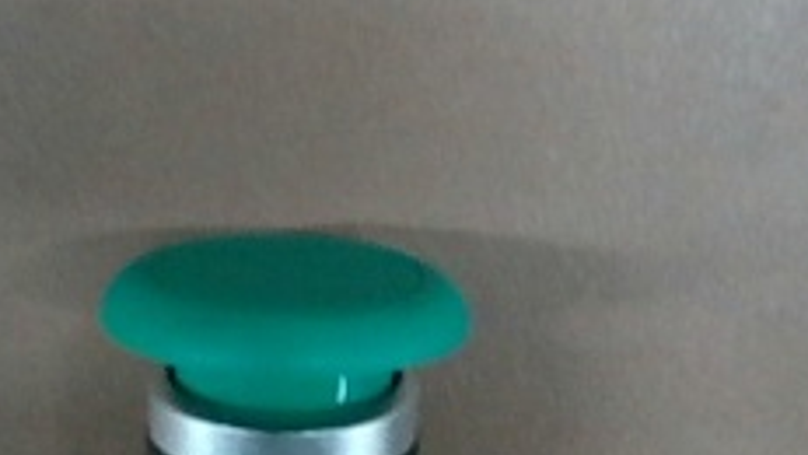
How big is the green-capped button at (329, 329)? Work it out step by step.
True size ≈ 3.8 cm
Edges: (106, 329), (466, 329)
Size in the image = 466 − 106 = 360 px
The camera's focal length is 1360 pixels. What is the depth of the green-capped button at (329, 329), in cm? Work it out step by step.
Distance = focal length × true size ÷ size in the image = 1360 × 3.8 ÷ 360 = 14.4 cm
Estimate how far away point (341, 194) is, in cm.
16.4
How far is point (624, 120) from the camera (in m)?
0.161
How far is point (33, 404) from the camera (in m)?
0.171
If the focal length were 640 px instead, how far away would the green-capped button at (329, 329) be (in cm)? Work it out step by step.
Distance = focal length × true size ÷ size in the image = 640 × 3.8 ÷ 360 = 6.8 cm
